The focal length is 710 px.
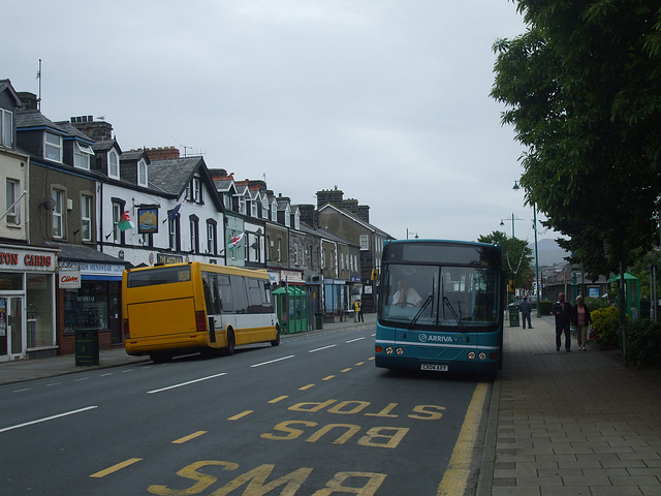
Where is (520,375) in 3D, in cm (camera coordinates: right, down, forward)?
(423, 284, 1592)

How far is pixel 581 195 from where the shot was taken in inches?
458

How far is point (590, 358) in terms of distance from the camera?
19281mm

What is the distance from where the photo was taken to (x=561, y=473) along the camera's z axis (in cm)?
675

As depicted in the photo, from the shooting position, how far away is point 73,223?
28.3 metres

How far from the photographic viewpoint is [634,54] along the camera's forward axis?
377 inches

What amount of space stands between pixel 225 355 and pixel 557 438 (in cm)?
1604

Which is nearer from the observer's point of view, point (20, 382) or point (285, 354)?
point (20, 382)

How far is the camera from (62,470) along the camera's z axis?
7.15 meters

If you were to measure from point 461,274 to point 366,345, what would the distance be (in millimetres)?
12362

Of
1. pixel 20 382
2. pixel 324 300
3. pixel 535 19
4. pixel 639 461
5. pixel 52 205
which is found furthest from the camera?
pixel 324 300

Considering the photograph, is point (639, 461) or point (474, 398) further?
point (474, 398)

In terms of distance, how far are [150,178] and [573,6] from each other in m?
32.1

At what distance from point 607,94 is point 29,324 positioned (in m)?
21.4

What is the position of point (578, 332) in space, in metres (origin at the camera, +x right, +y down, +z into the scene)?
(7.49, 2.54, 21.53)

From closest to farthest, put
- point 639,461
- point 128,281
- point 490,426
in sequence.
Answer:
point 639,461
point 490,426
point 128,281

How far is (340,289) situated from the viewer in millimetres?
72875

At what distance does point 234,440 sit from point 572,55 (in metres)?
7.01

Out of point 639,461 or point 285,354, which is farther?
point 285,354

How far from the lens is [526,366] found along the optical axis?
1808 centimetres

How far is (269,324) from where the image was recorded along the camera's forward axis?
90.7 feet

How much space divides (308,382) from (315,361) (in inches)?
208

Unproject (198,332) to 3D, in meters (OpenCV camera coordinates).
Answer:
(-3.82, 2.44, 20.73)
